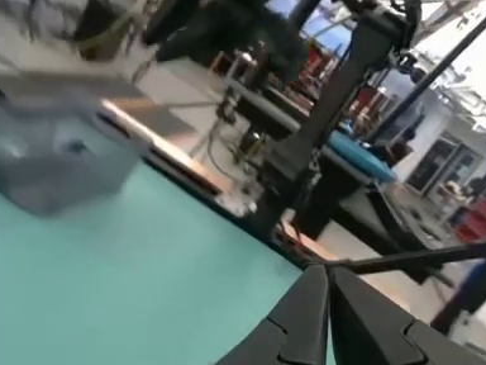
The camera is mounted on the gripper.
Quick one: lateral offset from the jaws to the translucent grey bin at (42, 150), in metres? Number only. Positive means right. -0.277
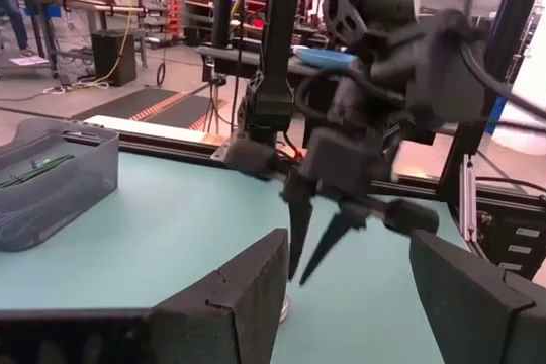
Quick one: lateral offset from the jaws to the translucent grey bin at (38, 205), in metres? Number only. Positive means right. -0.350
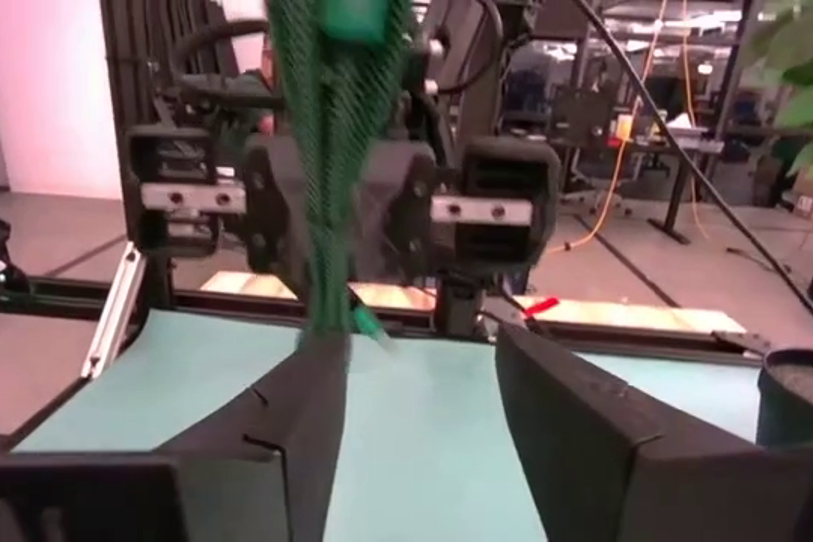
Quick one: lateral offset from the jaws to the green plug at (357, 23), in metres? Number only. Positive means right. -0.016
